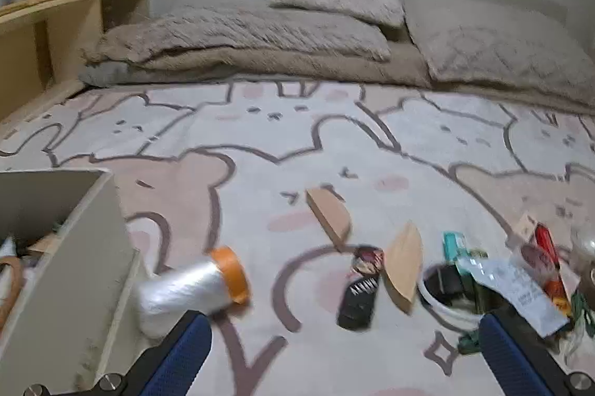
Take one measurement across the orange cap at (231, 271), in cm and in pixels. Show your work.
True size ≈ 4.4 cm
Opposite edges: (219, 247), (245, 301)
Apparent size = √((245 − 219)² + (301 − 247)²) = 60 px
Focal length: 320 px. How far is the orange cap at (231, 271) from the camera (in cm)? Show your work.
Depth = focal length × true size ÷ apparent size = 320 × 4.4 ÷ 60 = 23.5 cm
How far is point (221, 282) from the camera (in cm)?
21.1
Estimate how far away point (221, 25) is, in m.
0.64
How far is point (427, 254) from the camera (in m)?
0.29
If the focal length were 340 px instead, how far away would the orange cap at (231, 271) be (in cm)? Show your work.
Depth = focal length × true size ÷ apparent size = 340 × 4.4 ÷ 60 = 24.9 cm
